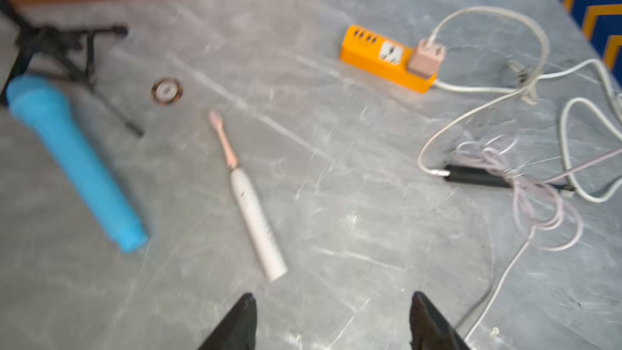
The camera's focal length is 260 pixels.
If I poke the blue mic seen at (70, 157) on its right side, will it slide toward the centre of the photo? no
If an outpainting tool extended the scene outward past the toothbrush seen at (254, 209), away from the blue mic seen at (70, 157), which border would grow, right or left? right
